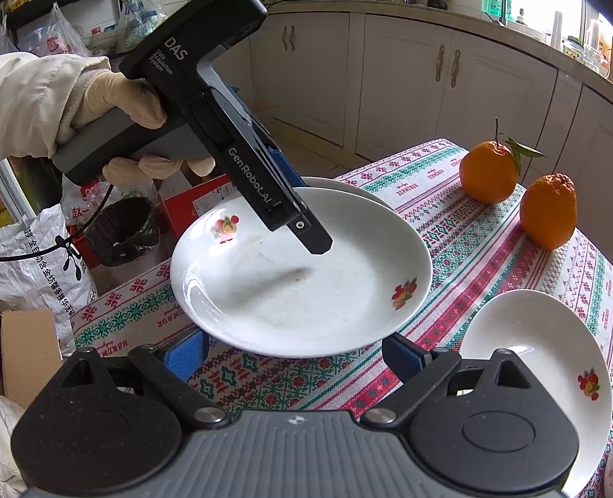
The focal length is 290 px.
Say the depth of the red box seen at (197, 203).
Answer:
73.2 cm
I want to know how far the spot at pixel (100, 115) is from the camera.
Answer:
14.8 cm
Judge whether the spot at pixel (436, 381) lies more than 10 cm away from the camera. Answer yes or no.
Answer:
no
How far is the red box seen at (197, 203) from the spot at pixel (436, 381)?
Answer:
75.6 cm
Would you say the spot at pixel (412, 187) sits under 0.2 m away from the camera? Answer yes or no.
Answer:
no
